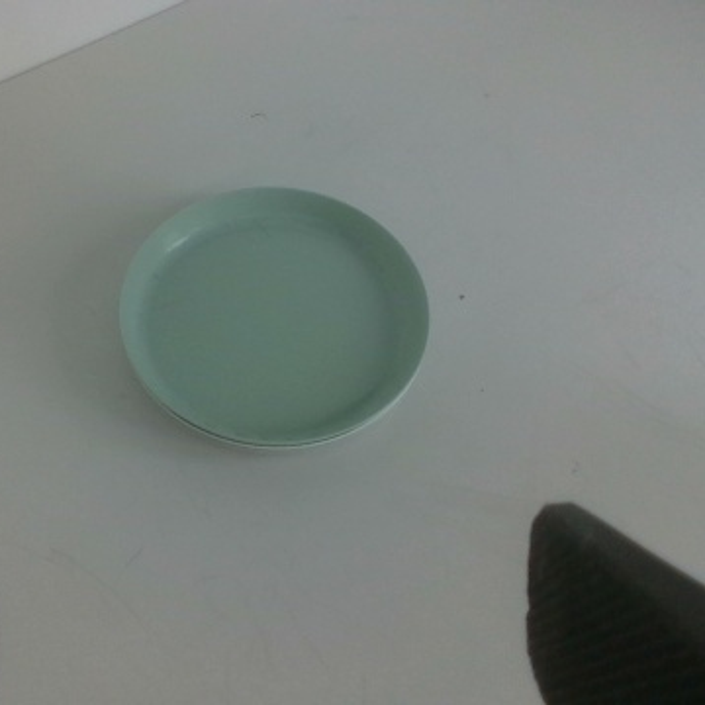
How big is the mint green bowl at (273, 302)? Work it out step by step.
Physical span ≈ 18.6 cm
Edge pixels: (120, 318), (427, 318)
Apparent span = 427 − 120 = 307 px
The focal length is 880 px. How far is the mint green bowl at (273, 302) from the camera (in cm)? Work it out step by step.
Distance = focal length × physical span / apparent span = 880 × 18.6 / 307 = 53.3 cm
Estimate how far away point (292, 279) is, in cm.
57.0
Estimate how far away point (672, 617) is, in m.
0.09
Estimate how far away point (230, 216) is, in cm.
58.9
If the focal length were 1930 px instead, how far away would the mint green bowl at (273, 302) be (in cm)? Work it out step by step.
Distance = focal length × physical span / apparent span = 1930 × 18.6 / 307 = 116.9 cm
